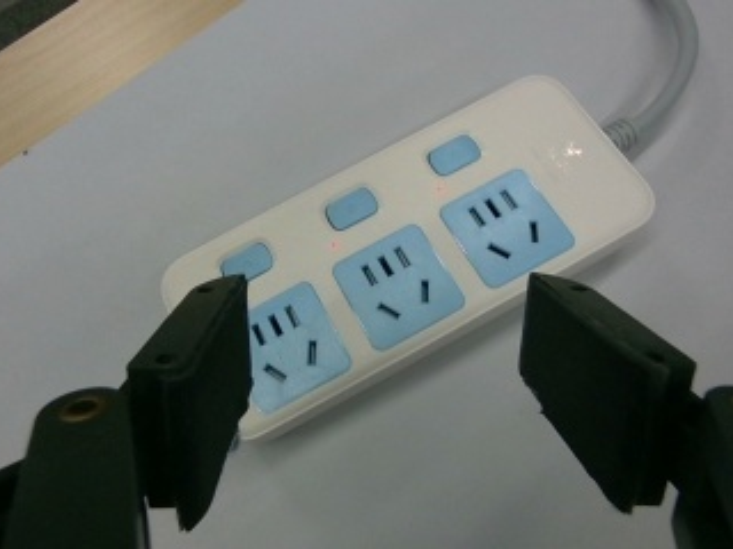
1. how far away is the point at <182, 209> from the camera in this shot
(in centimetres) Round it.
22 centimetres
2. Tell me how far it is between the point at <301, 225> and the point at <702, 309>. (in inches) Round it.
6 inches
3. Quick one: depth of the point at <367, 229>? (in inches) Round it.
7 inches
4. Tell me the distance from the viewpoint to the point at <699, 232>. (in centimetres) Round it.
20 centimetres
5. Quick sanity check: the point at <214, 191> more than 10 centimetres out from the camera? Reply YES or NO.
YES
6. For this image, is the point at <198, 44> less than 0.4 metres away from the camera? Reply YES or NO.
YES
